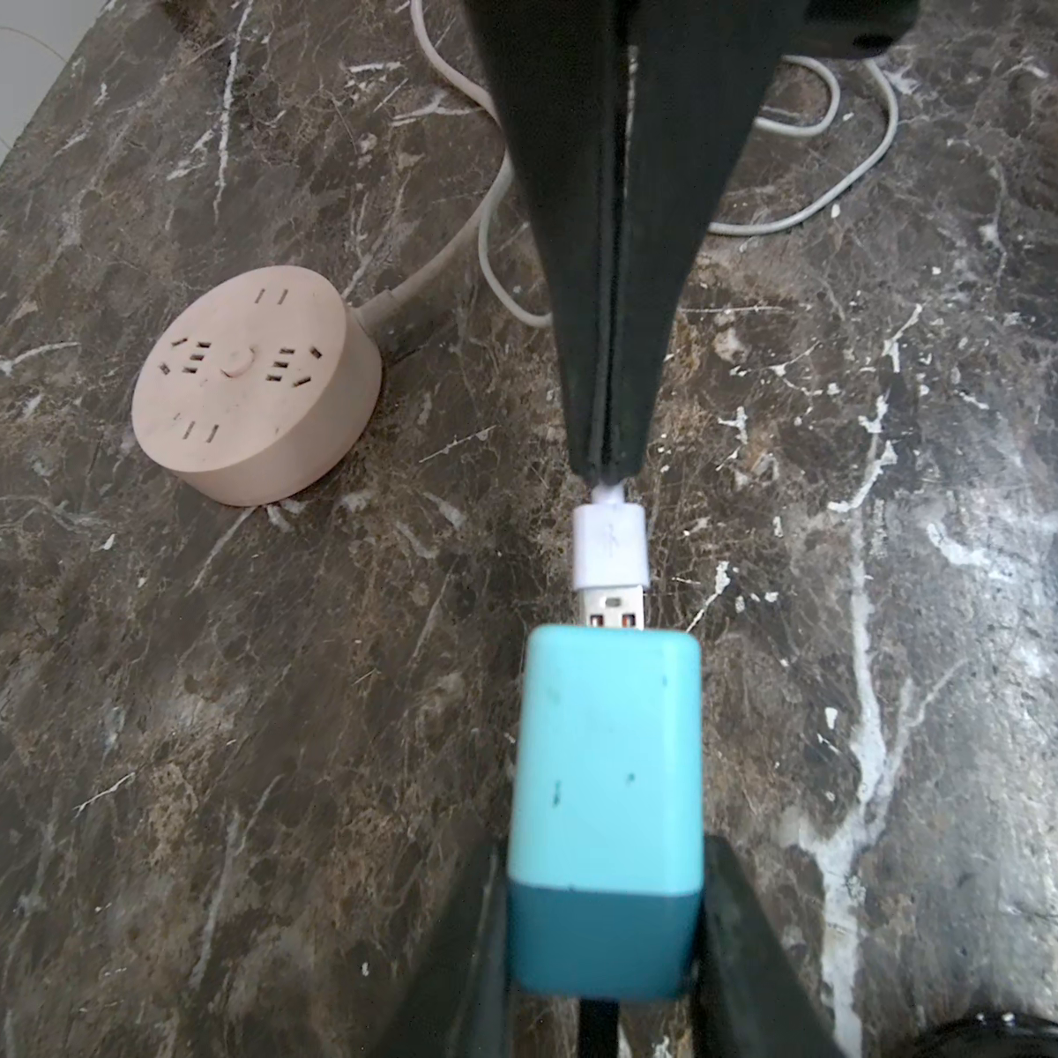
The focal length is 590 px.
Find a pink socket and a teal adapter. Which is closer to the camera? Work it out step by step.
Pink socket: at (254, 383), depth ≈ 24.4 cm
Teal adapter: at (607, 733), depth ≈ 7.9 cm
Depths: 7.9 < 24.4
Closer to the camera: teal adapter
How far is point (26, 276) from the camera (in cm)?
36.7
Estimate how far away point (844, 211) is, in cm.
25.5
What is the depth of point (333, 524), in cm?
24.5
